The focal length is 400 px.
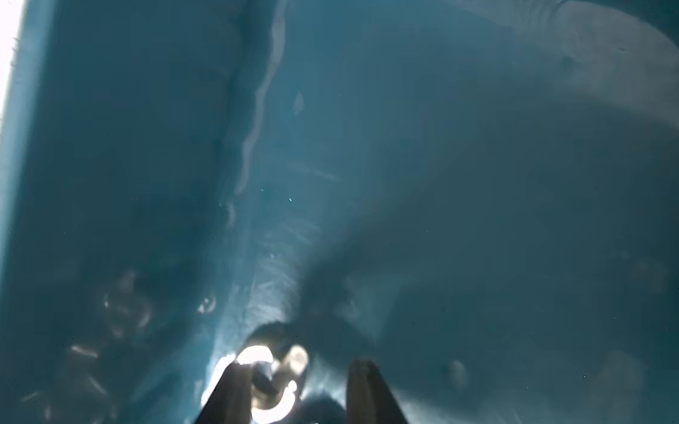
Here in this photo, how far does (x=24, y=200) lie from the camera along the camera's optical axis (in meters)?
0.057

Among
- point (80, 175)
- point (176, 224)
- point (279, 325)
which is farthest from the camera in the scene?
point (279, 325)

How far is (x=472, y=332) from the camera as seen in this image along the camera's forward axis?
11.2 cm

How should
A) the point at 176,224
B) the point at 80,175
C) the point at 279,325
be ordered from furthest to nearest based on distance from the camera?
the point at 279,325 > the point at 176,224 > the point at 80,175

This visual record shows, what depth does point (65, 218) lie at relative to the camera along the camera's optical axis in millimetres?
64

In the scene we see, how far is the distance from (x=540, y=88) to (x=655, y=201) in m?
0.035

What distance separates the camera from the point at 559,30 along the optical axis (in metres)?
0.100

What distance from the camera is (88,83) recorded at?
0.197ft

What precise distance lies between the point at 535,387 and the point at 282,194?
77 millimetres

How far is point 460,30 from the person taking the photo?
0.334ft

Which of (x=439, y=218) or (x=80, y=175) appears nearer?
(x=80, y=175)

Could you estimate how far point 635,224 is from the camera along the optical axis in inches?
4.06

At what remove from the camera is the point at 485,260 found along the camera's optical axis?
109mm

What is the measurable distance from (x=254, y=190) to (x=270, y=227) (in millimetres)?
11

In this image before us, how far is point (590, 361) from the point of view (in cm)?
10.9

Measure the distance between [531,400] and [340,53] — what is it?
0.095m

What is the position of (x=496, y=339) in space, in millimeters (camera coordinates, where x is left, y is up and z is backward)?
(-39, -29, -112)

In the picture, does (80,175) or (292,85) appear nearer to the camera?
(80,175)

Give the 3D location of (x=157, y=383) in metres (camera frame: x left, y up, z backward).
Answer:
(0.049, -0.042, -0.110)

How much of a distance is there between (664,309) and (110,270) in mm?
123

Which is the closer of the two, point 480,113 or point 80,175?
point 80,175

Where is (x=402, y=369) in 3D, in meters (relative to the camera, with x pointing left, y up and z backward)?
(-0.016, -0.038, -0.116)

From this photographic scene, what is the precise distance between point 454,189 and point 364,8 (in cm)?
5.0
